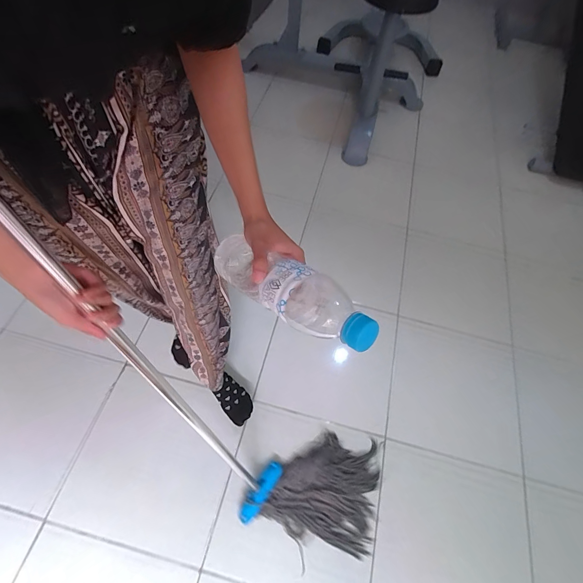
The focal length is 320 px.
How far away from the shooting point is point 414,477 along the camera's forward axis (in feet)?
2.852

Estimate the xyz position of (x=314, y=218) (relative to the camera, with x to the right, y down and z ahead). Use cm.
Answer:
(10.5, -32.8, 144.1)

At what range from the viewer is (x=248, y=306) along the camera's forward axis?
1.107 metres

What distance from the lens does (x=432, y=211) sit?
1.621 metres

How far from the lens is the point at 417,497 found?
0.841m

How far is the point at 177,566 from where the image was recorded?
75.9cm

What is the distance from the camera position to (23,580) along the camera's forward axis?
28.56 inches

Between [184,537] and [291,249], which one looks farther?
[184,537]

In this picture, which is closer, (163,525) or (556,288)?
(163,525)

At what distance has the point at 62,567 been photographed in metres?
0.747

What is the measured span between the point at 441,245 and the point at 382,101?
806 millimetres

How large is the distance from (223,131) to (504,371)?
107.3 cm

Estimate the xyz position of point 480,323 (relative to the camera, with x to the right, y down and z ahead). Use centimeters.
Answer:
(72.2, 12.2, 123.2)

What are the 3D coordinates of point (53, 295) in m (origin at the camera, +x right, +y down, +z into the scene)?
(-0.287, 0.005, 0.389)

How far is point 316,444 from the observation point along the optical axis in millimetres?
885

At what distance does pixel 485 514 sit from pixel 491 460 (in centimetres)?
13.2

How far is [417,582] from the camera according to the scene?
0.755m

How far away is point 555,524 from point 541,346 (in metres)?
0.496

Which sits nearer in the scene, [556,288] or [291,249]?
[291,249]

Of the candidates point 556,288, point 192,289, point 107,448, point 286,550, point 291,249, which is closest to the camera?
point 291,249

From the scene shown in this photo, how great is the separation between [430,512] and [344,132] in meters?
1.476

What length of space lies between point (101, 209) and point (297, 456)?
75.0cm

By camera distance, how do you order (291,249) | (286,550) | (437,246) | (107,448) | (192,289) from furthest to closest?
(437,246) → (107,448) → (286,550) → (192,289) → (291,249)
